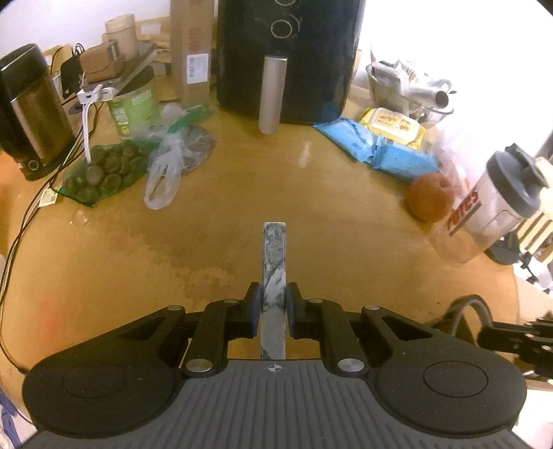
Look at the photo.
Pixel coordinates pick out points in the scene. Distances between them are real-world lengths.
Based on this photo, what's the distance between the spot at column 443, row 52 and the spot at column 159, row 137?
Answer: Straight line: 71.9cm.
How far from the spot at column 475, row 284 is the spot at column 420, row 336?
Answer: roughly 36.3cm
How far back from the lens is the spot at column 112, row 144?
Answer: Depth: 34.2cm.
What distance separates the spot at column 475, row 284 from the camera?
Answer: Roughly 30.7cm from the viewpoint.
